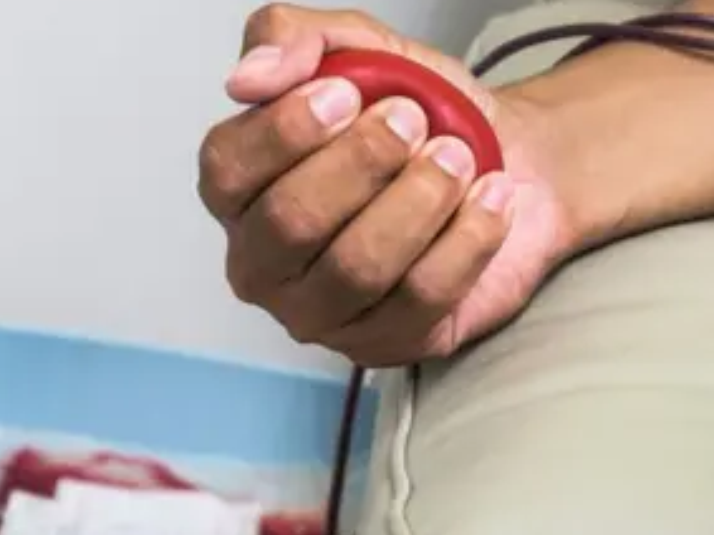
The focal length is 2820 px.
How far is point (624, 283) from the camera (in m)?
0.912
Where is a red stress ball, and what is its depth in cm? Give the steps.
Location: (420, 92)
Edges: (329, 54), (500, 147)
Apparent span = √((500 - 329)² + (147 - 54)²) = 195 px
Real span ≈ 6.0 cm
Distance = focal length · real span / apparent span = 2820 · 6.0 / 195 = 86.8 cm
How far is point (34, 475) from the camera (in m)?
1.265
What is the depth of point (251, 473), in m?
1.286
